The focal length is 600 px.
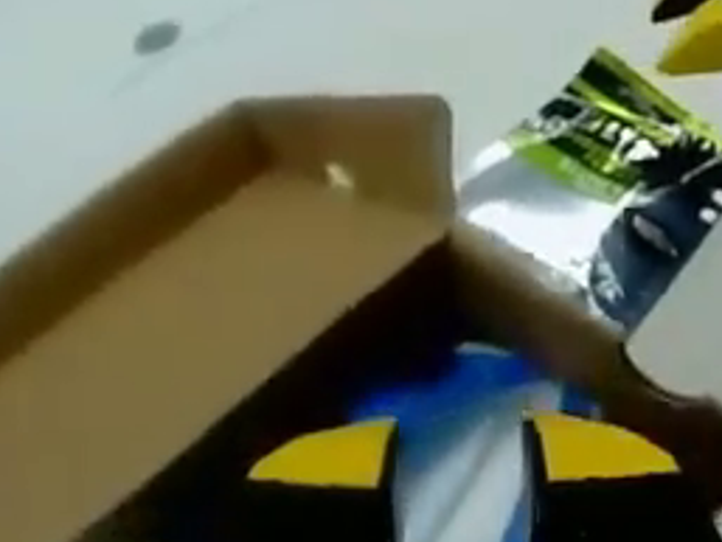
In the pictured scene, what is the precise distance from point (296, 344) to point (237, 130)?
16.0cm

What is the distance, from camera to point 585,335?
0.158 metres

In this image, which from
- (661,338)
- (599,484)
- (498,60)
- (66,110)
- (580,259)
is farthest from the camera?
(66,110)

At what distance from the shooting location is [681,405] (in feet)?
0.470

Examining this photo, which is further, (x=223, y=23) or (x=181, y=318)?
(x=223, y=23)

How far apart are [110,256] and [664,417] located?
24.5 centimetres

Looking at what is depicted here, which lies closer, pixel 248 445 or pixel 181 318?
pixel 248 445

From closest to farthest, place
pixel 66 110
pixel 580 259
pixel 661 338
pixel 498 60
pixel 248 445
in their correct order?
pixel 248 445 → pixel 661 338 → pixel 580 259 → pixel 498 60 → pixel 66 110

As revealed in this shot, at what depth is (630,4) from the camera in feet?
1.195

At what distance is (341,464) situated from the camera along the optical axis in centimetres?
9.5

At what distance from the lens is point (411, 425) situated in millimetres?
184

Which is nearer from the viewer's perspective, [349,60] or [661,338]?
[661,338]

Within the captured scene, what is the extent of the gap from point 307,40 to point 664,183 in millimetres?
251

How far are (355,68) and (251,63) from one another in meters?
0.075

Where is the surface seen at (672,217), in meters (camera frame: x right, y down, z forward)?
(0.153, -0.023, 0.264)

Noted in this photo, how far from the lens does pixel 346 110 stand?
0.214 m

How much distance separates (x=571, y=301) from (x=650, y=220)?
0.140 metres

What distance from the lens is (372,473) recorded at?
0.305 ft

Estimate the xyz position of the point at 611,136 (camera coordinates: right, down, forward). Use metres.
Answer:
(0.137, -0.072, 0.299)

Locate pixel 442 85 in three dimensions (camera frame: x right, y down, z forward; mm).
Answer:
(48, -111, 341)

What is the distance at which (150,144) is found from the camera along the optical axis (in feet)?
1.147

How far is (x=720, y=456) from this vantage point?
5.52 inches

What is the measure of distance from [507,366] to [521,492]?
4.3 cm
